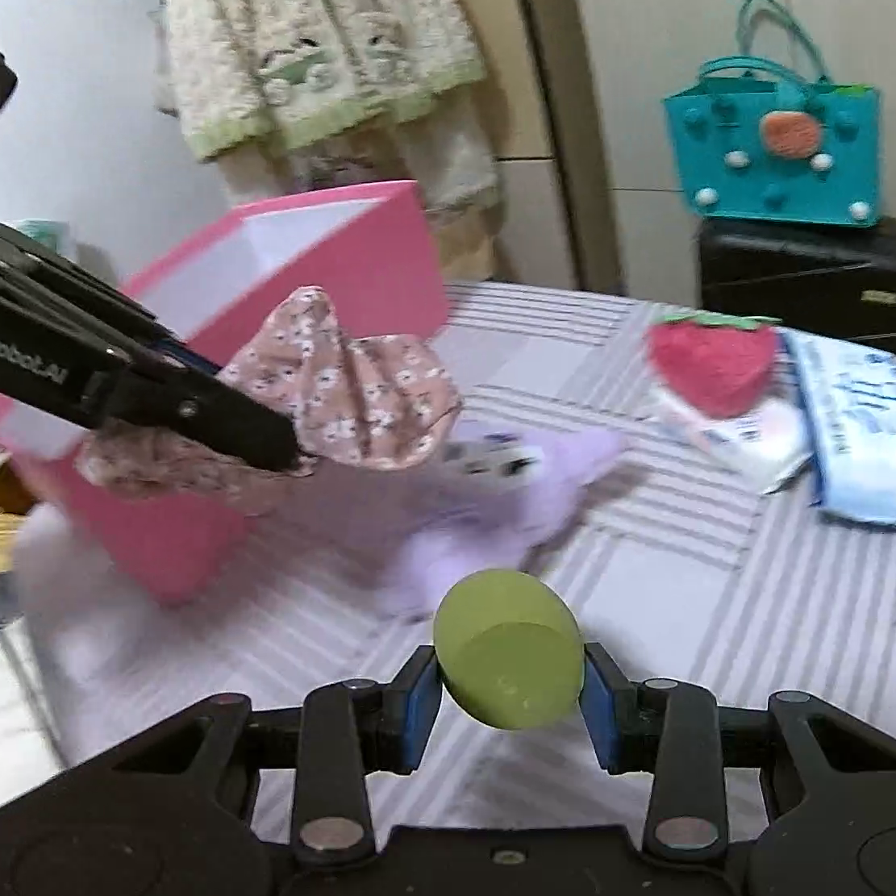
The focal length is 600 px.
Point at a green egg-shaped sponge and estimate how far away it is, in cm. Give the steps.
Location: (509, 652)
Opposite edges: (491, 570), (530, 728)
Apparent span = sqrt((530 - 491)^2 + (728 - 570)^2) = 163 px
True span: about 4.1 cm
Distance from the camera = focal length * true span / apparent span = 600 * 4.1 / 163 = 15.1 cm
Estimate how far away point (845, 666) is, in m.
0.187
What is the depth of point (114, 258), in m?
1.096
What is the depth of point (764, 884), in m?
0.048
